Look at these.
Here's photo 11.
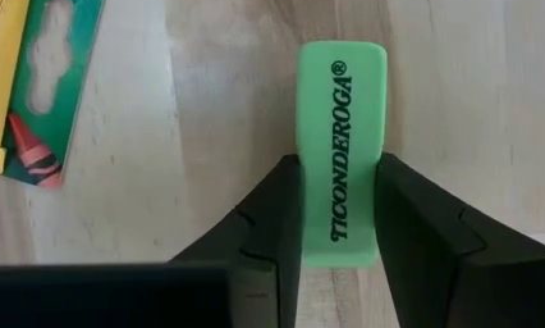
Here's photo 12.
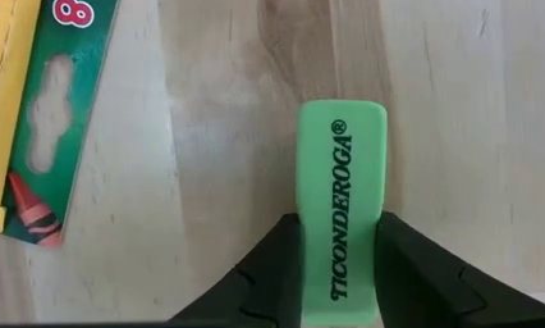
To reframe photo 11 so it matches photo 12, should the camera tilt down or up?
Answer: up
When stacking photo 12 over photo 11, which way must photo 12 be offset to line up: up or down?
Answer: up
